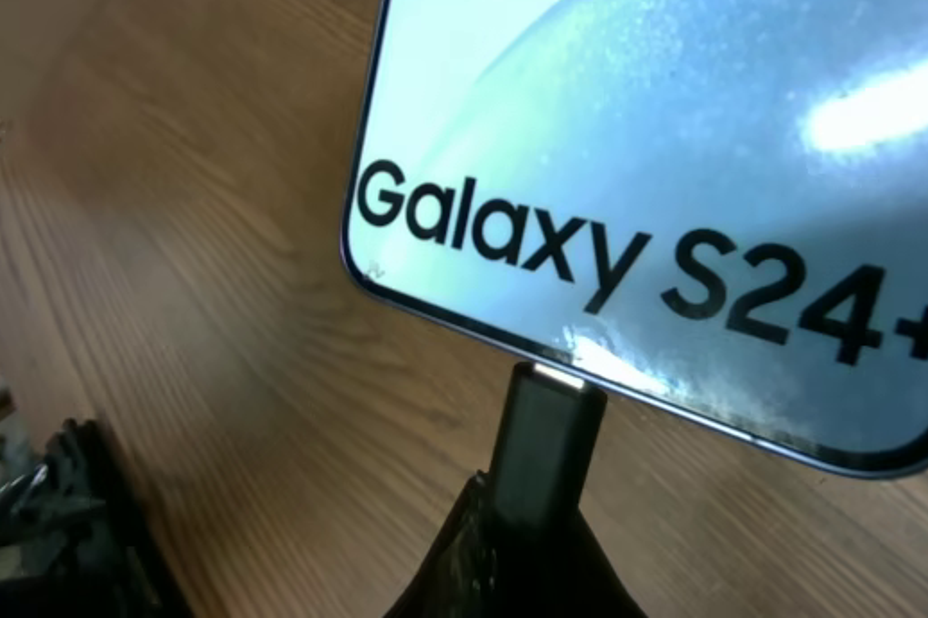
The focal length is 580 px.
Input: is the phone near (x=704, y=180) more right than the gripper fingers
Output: Yes
